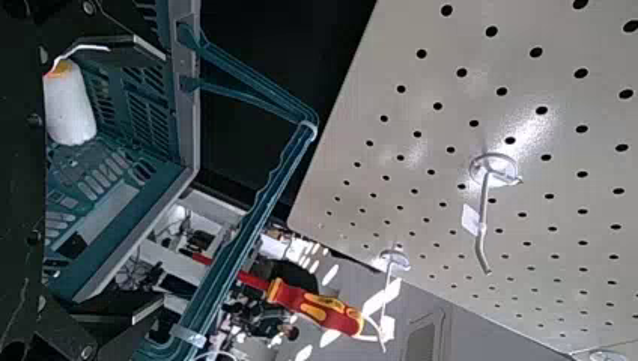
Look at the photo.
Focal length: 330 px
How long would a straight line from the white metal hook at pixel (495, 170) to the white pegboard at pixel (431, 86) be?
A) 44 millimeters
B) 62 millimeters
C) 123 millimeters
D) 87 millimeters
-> D) 87 millimeters
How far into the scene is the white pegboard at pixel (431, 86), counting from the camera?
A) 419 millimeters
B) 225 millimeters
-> B) 225 millimeters
